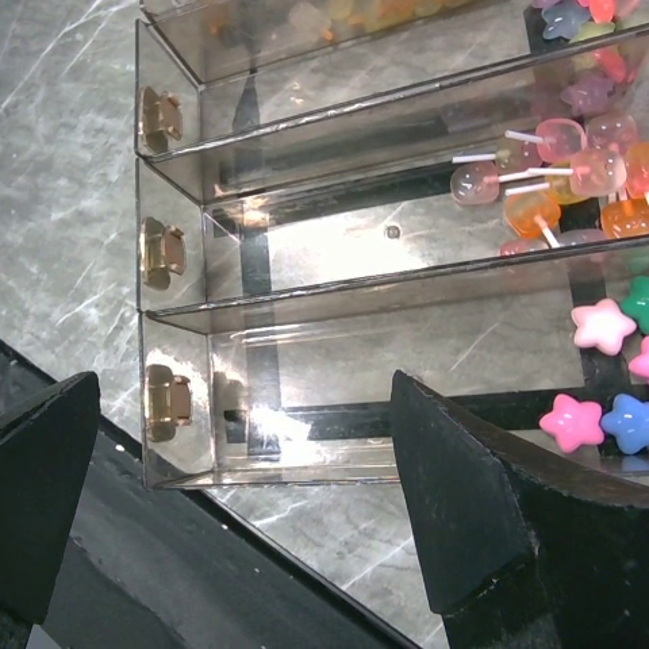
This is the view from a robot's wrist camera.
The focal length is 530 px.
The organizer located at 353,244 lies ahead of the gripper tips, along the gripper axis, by 13.2 centimeters.
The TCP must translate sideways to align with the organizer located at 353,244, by 5.3 centimeters right.
